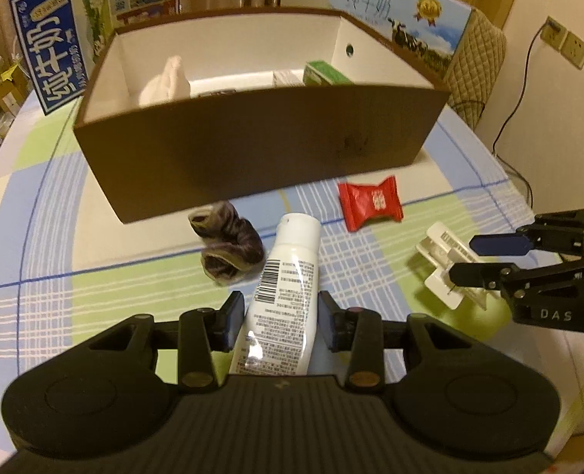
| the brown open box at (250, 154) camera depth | 0.226 m |
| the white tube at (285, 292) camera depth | 0.144 m |
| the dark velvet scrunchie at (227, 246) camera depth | 0.204 m |
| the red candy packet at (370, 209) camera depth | 0.266 m |
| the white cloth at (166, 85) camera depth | 0.248 m |
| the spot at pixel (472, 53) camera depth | 0.571 m |
